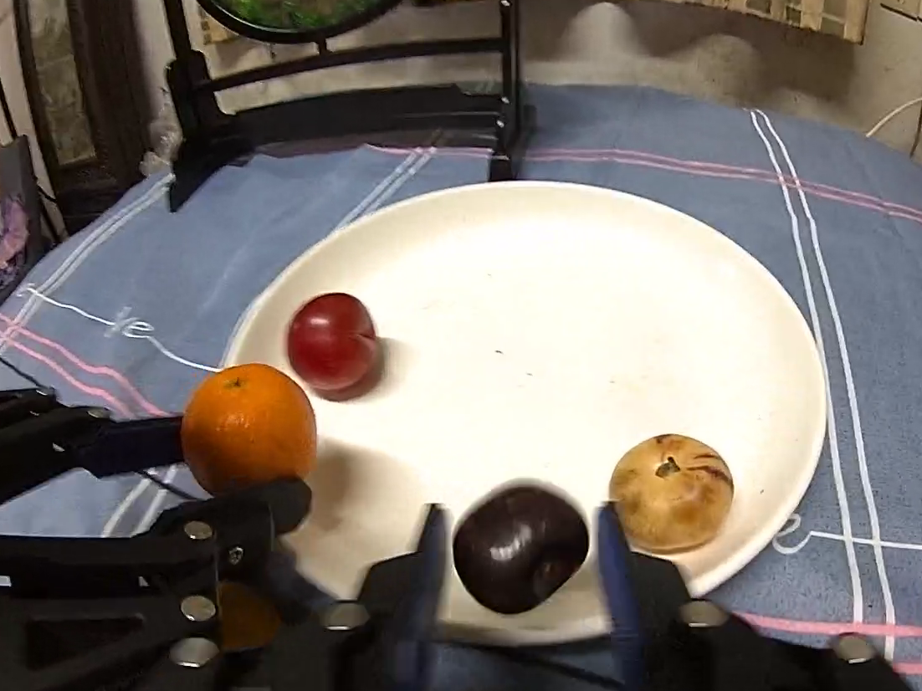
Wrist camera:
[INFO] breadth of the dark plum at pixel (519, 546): 3.1 cm
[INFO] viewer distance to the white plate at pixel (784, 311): 21.2 cm
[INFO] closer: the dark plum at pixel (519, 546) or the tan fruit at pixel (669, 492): the dark plum
